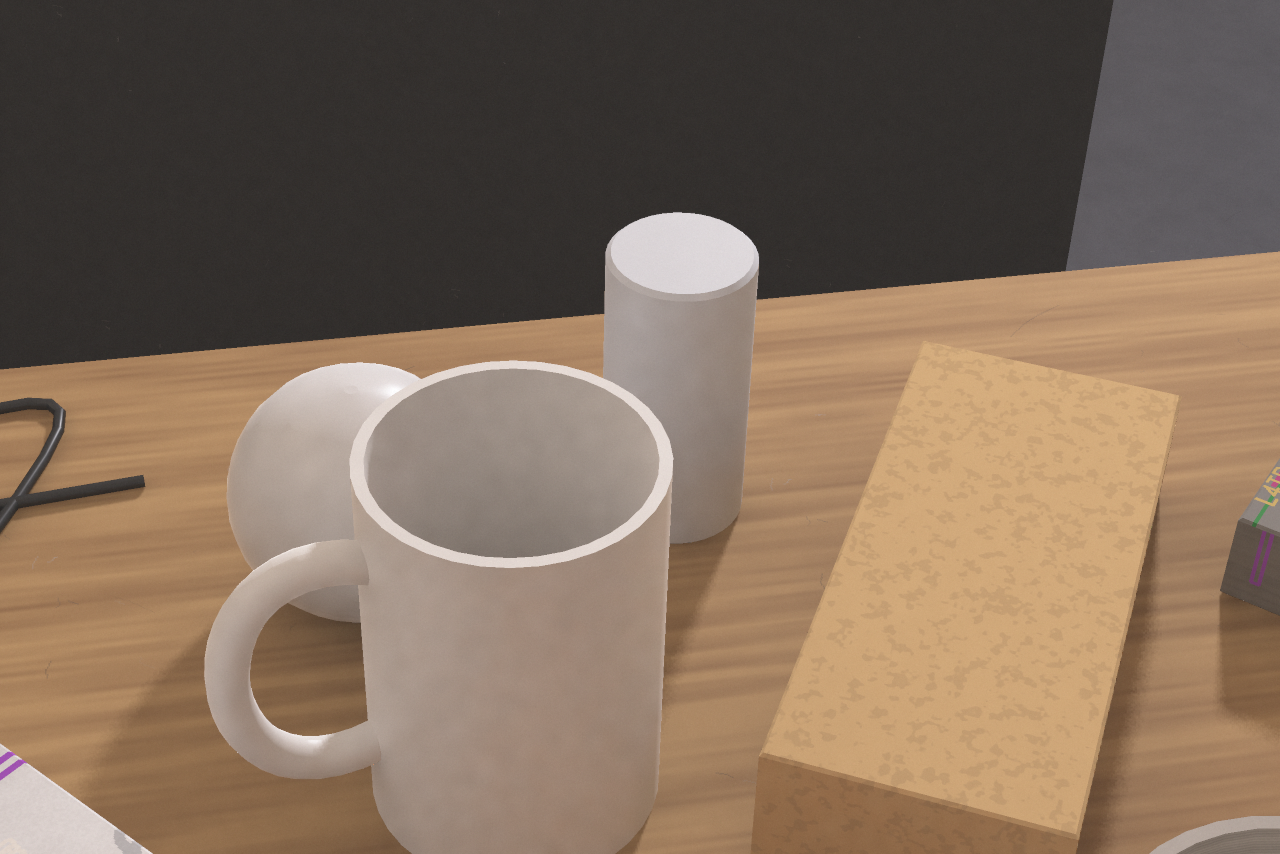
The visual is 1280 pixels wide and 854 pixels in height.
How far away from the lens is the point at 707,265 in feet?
1.870

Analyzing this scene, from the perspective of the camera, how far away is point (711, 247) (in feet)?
1.890

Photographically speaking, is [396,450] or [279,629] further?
[279,629]

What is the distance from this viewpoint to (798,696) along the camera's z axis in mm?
519

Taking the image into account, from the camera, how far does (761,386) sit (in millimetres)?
669

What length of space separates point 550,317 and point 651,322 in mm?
560

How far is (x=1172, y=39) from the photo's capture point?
2345 millimetres

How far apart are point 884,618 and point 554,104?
0.552 metres

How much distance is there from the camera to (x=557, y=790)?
501 millimetres

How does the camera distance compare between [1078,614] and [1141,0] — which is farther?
[1141,0]

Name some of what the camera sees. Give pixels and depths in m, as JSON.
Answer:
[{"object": "mug", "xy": [480, 645], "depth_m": 0.470}]

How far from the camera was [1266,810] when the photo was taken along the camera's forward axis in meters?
0.543

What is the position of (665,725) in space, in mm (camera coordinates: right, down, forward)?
(6, 75, 560)

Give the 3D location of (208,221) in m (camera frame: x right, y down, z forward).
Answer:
(-0.203, -0.097, 1.050)

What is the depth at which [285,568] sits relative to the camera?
474 millimetres

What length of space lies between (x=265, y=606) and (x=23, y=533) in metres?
0.161

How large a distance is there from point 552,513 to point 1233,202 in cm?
168.8

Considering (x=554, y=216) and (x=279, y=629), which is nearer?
(x=279, y=629)
